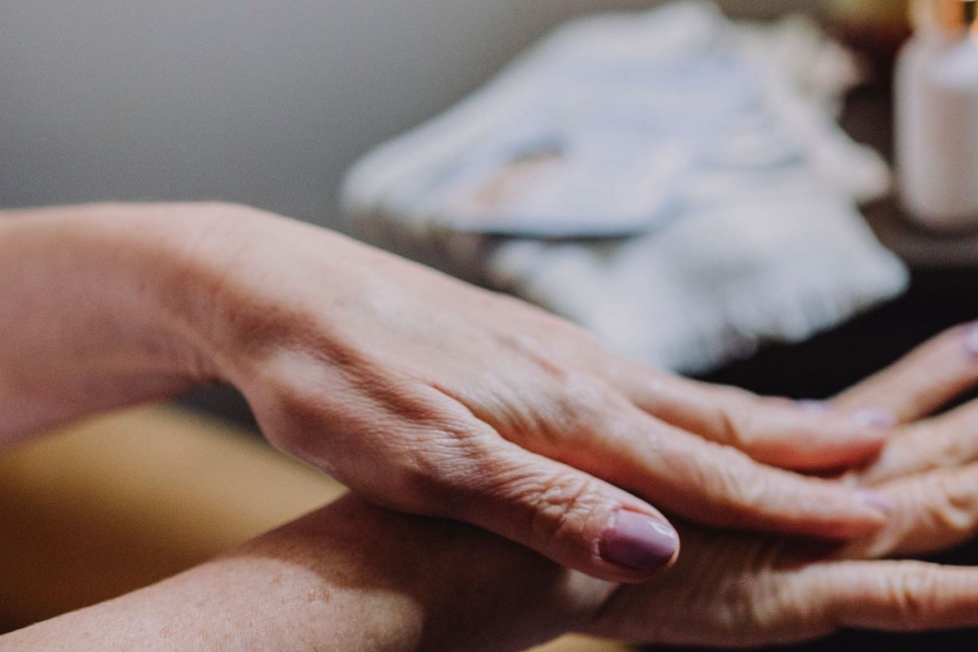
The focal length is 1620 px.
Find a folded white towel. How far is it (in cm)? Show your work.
Location: (648, 188)
Opposite edges: (351, 173), (882, 192)
Span in the image = sqrt((882 - 351)**2 + (192 - 173)**2) = 531 px
Physical span ~ 16.2 cm
Depth = focal length * physical span / span in the image = 1620 * 16.2 / 531 = 49.4 cm
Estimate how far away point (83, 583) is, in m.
0.52
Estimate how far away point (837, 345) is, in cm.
46.0
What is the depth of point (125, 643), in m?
0.35
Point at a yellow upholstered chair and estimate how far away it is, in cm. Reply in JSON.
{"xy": [152, 535], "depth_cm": 51.6}
